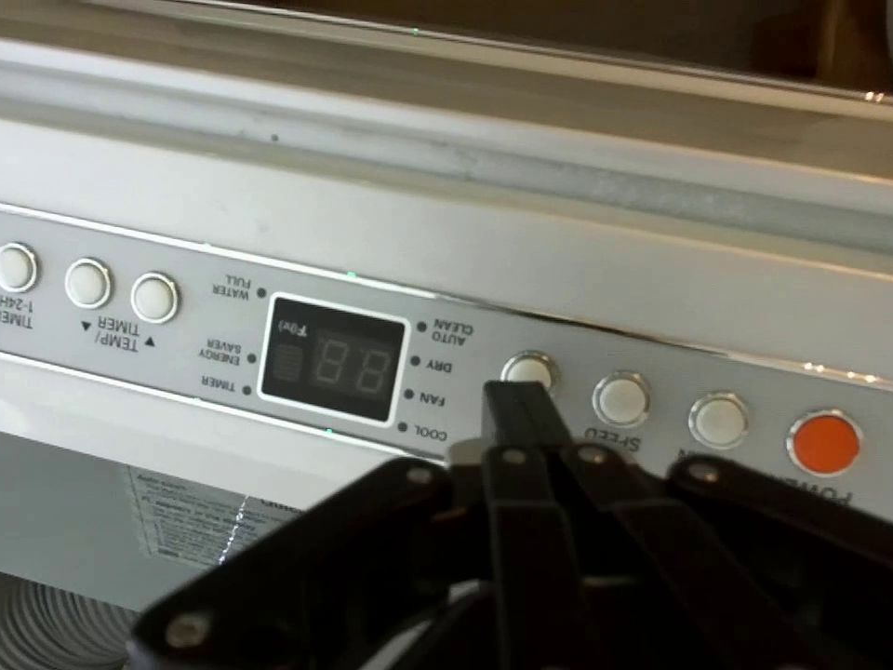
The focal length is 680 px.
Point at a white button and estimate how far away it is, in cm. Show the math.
Location: (720, 420)
Opposite edges: (688, 420), (748, 420)
Size in the image = 748 - 688 = 60 px
Real size ≈ 1.5 cm
Distance = focal length × real size / size in the image = 680 × 1.5 / 60 = 17.0 cm
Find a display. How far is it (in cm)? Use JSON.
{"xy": [334, 359], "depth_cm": 20.2}
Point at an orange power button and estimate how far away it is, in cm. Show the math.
Location: (824, 444)
Opposite edges: (802, 421), (848, 466)
Size in the image = √((848 - 802)² + (466 - 421)²) = 64 px
Real size ≈ 1.7 cm
Distance = focal length × real size / size in the image = 680 × 1.7 / 64 = 18.1 cm
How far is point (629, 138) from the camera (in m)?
0.190
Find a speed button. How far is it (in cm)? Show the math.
Location: (620, 399)
Opposite edges: (592, 400), (650, 400)
Size in the image = 650 - 592 = 58 px
Real size ≈ 1.6 cm
Distance = focal length × real size / size in the image = 680 × 1.6 / 58 = 18.8 cm
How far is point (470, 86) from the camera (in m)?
0.239
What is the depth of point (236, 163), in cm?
19.9
